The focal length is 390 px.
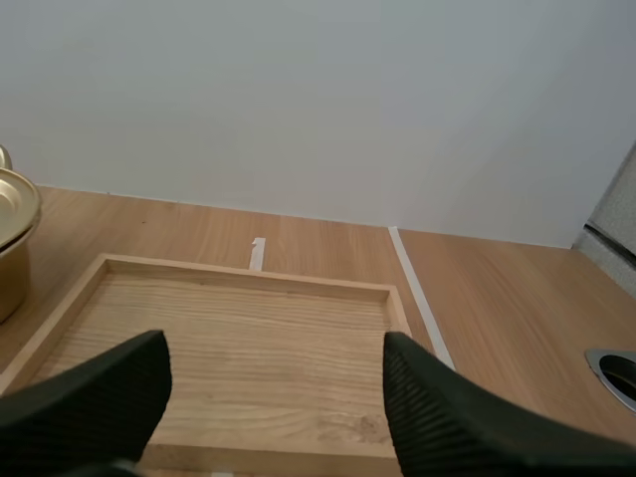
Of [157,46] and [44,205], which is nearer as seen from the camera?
[157,46]

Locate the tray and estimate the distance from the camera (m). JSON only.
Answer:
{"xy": [227, 329], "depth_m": 0.297}

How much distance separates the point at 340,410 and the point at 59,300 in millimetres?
237

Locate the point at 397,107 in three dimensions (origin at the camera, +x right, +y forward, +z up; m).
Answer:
(0.086, 0.417, 0.142)

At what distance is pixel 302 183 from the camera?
0.46 meters

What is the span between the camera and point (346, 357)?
29.2 centimetres

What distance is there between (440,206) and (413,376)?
0.42 metres

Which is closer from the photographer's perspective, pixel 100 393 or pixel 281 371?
pixel 100 393

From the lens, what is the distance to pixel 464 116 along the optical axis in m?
0.42

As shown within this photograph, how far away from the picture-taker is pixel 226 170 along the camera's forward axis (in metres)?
0.45

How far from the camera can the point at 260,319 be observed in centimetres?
31.2

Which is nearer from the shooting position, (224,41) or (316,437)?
(316,437)

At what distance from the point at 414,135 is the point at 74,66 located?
361 mm

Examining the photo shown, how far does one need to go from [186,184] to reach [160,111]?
86mm

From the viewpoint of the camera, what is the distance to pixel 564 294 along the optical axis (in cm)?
42.8

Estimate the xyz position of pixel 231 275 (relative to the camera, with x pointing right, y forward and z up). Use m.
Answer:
(-0.075, 0.333, -0.032)

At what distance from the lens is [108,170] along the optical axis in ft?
1.46

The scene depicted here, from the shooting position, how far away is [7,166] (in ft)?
1.06
